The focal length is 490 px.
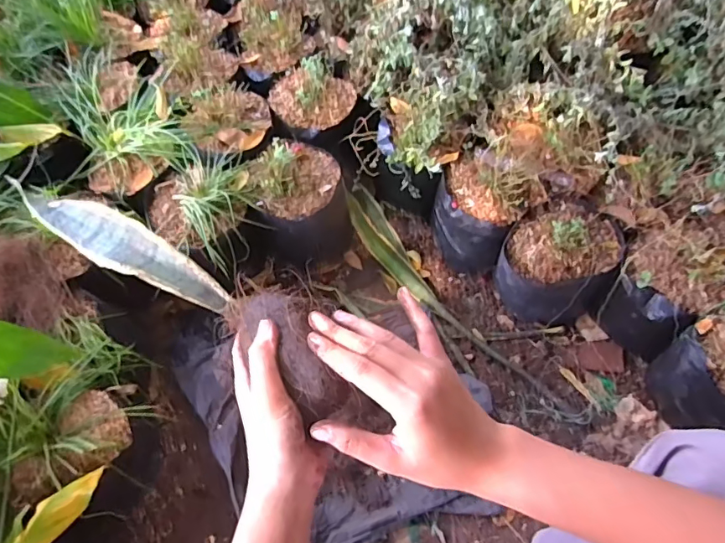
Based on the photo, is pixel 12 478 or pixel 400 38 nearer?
pixel 12 478

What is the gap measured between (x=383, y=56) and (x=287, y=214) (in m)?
0.304

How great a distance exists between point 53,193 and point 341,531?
0.652m

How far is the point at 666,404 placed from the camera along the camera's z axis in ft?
2.215

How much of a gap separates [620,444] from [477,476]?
0.498 m

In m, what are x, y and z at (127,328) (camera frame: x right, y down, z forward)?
(-0.375, 0.092, 0.788)

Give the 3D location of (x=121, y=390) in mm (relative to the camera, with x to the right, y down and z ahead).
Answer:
(-323, 159, 661)

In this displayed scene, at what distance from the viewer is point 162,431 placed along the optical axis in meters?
0.755

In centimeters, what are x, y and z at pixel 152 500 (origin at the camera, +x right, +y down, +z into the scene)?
(-30.8, 33.5, 72.1)

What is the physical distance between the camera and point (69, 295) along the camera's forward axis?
69.5 cm

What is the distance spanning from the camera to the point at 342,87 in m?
0.858

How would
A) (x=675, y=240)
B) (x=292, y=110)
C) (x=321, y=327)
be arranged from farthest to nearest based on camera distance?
(x=292, y=110) > (x=675, y=240) > (x=321, y=327)

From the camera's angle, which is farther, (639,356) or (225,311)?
(639,356)

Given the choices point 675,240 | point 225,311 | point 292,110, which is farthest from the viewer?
point 292,110

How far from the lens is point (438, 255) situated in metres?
0.878

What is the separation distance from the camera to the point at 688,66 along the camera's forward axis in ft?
2.488

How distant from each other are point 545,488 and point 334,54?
0.836 metres

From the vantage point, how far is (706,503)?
301mm

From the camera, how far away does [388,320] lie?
2.707 ft

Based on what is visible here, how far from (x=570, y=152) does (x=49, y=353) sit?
2.484ft

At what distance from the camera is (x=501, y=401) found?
765 mm

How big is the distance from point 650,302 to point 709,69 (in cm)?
37.5

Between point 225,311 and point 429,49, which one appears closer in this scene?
point 225,311
